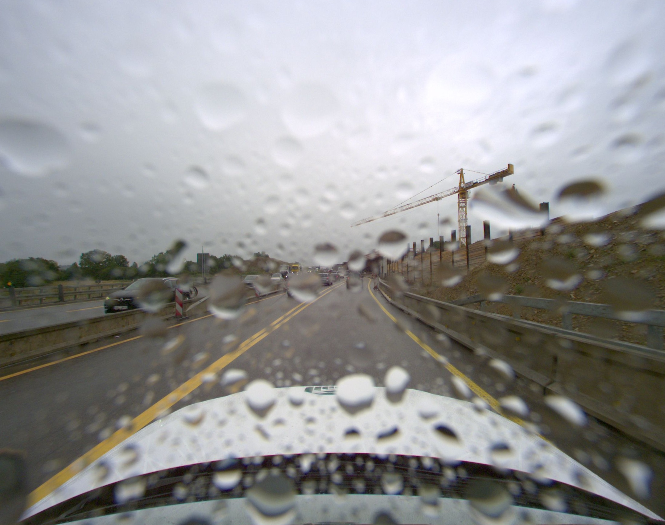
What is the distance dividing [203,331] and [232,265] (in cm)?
929

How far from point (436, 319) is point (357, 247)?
21094 millimetres

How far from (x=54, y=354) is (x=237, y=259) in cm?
1411

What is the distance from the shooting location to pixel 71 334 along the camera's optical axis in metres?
6.40

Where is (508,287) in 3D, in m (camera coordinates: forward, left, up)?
(12.77, -7.50, -1.09)

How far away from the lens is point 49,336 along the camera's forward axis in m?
5.87

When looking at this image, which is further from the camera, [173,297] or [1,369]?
[173,297]

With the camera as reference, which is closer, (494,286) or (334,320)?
(334,320)

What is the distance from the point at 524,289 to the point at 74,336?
46.7ft

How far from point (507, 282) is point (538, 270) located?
140cm

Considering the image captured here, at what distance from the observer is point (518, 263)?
1427 cm

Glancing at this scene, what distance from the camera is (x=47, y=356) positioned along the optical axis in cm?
568

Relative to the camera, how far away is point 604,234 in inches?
449

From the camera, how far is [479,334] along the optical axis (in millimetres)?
5736

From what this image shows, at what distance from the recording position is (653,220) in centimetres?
999

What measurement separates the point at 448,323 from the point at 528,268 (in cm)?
820

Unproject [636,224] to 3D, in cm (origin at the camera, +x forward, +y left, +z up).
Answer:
(1040, -1036, 124)

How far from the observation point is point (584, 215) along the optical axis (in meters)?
17.1

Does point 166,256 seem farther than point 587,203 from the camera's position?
No

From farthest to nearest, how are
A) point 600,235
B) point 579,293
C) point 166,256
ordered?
1. point 600,235
2. point 166,256
3. point 579,293

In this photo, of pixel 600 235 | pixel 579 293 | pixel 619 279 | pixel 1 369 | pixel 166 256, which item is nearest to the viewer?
pixel 1 369

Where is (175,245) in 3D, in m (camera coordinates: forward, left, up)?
(10.64, 5.82, 0.61)

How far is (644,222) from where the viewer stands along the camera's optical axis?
1025 cm
